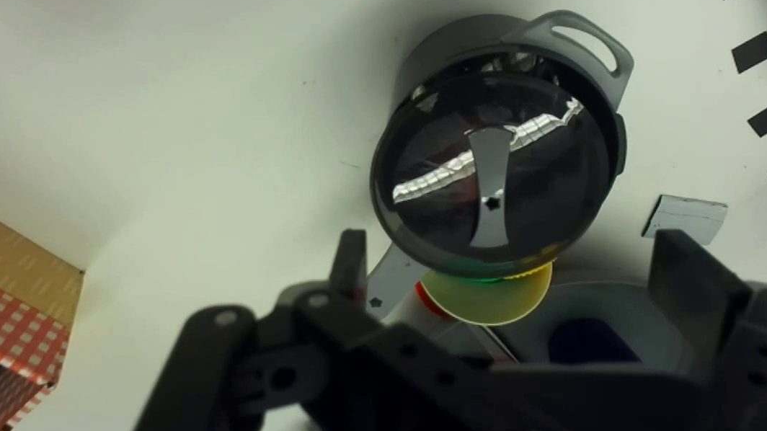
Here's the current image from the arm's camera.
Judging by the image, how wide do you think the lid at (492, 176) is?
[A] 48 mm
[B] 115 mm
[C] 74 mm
B
